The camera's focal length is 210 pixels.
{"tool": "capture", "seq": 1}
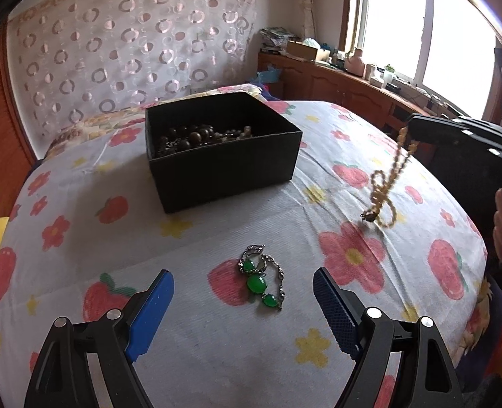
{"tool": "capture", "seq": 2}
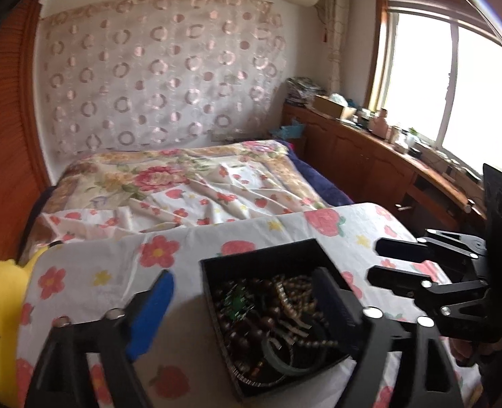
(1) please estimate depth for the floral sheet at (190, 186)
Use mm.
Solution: Approx. 871mm
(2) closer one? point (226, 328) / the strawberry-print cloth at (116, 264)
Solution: Point (226, 328)
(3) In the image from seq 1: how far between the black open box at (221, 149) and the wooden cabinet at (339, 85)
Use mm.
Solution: Approx. 1533mm
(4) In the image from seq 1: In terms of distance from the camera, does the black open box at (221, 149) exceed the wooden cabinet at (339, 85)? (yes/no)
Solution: No
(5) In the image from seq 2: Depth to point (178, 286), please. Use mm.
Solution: Approx. 209mm
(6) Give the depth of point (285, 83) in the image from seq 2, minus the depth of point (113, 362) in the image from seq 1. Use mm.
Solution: 1867mm
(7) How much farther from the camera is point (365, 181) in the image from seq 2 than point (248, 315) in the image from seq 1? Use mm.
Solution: 1228mm
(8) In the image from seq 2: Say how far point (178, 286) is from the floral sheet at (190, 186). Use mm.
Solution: Approx. 706mm
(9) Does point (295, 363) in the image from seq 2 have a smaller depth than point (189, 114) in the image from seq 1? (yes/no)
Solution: Yes
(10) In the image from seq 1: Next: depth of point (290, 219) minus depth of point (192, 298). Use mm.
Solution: Approx. 53mm
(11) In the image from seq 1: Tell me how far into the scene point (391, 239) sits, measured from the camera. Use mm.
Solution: Approx. 167mm
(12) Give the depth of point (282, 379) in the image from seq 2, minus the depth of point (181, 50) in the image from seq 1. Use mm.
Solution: -1327mm
